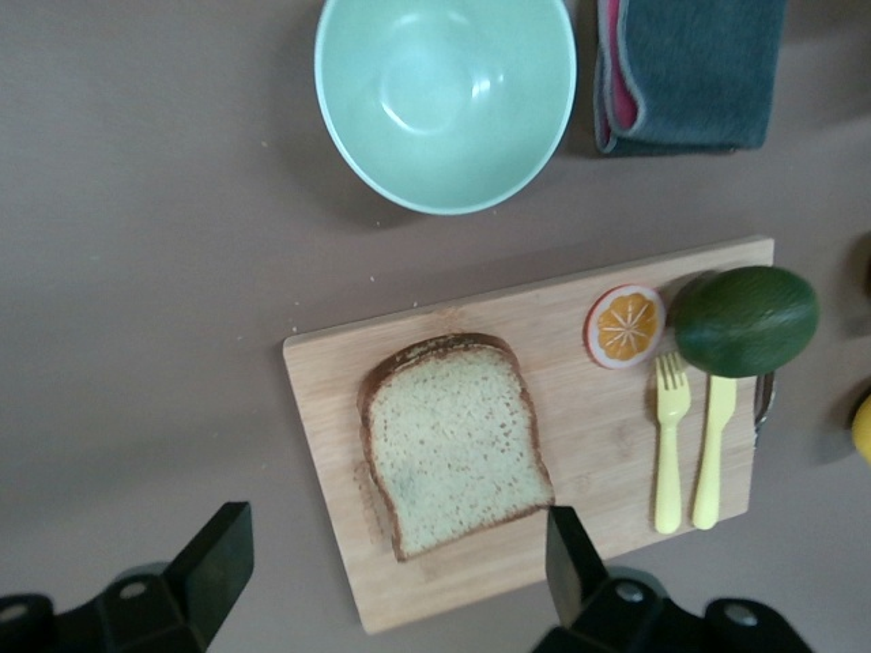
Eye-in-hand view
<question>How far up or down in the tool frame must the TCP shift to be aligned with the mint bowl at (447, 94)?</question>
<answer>16.9 centimetres up</answer>
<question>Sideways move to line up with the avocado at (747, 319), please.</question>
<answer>19.0 centimetres to the right</answer>
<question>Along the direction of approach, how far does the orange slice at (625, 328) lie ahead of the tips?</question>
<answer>18.4 centimetres</answer>
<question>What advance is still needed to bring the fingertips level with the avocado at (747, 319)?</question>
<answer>14.2 centimetres</answer>
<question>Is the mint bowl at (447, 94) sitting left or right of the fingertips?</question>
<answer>right</answer>
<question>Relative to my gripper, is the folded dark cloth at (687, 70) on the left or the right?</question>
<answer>right</answer>
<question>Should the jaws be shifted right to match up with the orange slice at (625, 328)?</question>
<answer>yes</answer>
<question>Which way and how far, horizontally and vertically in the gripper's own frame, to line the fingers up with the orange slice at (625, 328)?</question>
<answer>13.4 centimetres to the right and 3.9 centimetres up</answer>
